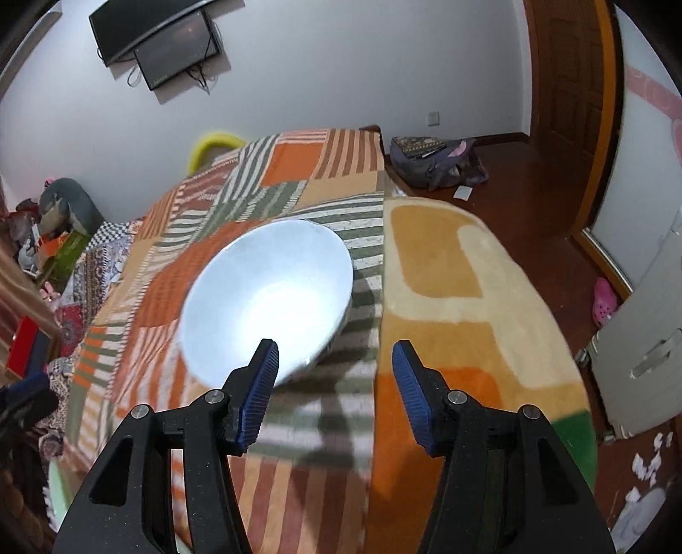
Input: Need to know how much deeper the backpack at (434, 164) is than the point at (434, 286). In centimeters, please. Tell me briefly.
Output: About 91.9 centimetres.
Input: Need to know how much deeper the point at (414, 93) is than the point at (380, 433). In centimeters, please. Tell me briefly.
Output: About 102.7 centimetres.
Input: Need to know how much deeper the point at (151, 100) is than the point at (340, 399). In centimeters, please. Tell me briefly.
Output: About 70.2 centimetres.
